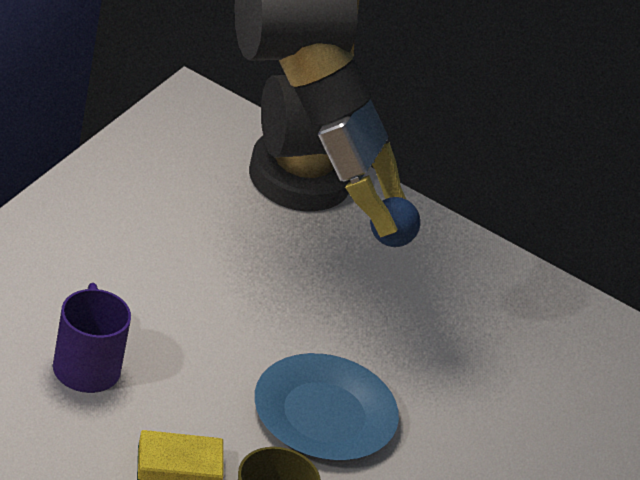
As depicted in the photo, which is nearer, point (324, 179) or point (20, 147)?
point (324, 179)

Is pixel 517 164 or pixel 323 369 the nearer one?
pixel 323 369

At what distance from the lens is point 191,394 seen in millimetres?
2486

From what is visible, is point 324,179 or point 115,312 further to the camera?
point 324,179

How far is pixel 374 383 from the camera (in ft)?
8.322

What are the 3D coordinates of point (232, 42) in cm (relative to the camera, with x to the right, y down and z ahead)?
(-16.6, -37.5, 420.8)

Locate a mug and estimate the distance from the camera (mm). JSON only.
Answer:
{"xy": [91, 340], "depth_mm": 2405}

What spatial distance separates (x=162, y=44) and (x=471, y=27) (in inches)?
25.34

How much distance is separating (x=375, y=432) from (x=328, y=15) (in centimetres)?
46.9

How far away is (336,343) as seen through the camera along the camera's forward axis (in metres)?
2.594

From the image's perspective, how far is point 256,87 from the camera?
411.7cm

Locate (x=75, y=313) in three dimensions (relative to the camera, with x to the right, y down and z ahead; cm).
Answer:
(-27.2, 8.2, 246.9)

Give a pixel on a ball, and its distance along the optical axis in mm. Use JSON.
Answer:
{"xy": [402, 222], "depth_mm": 2472}

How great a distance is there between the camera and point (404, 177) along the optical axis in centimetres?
400.0

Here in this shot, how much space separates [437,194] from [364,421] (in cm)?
151.6

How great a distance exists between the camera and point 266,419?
2.460 m

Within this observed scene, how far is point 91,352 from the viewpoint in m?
2.417

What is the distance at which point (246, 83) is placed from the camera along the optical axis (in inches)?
162.20

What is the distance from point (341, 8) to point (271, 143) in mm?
374
